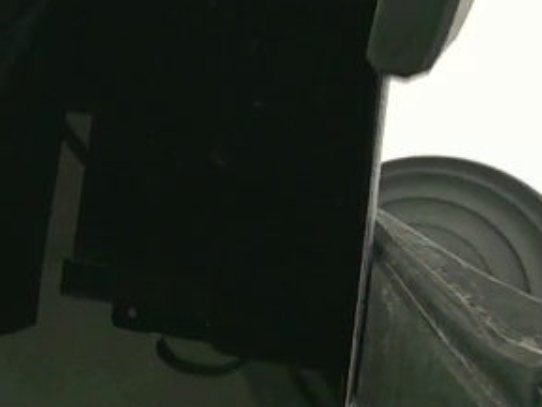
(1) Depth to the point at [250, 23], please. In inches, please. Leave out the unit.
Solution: 4.2
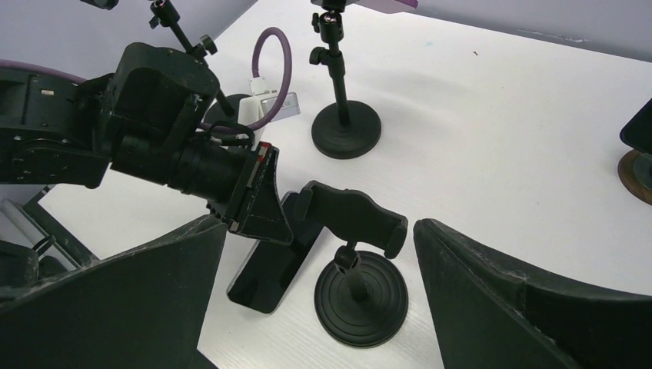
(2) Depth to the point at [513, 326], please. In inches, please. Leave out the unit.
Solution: 2.9
